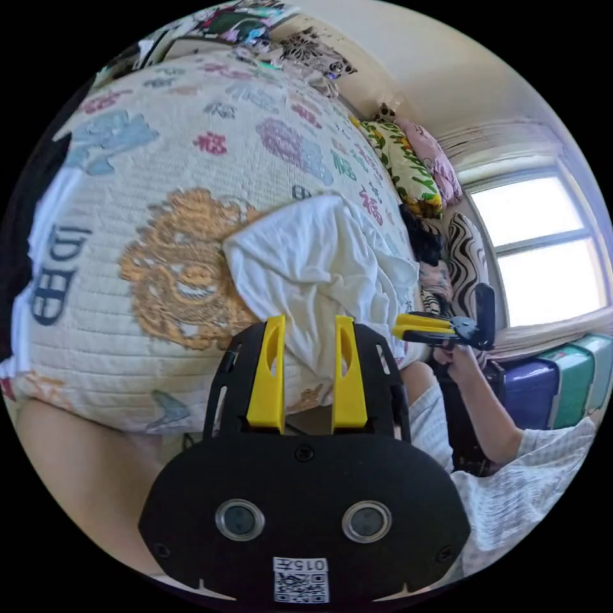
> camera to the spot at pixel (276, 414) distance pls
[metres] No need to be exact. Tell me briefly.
The camera is separated from the spot at pixel (276, 414) by 0.06 m.
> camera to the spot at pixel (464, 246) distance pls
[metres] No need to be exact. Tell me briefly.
The camera is separated from the spot at pixel (464, 246) by 0.75 m.
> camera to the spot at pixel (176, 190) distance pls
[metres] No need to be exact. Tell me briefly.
The camera is separated from the spot at pixel (176, 190) by 0.12 m.
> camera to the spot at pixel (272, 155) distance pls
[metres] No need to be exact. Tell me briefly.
The camera is separated from the spot at pixel (272, 155) by 0.22 m.
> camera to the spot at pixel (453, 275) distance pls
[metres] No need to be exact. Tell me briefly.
The camera is separated from the spot at pixel (453, 275) by 0.76 m.
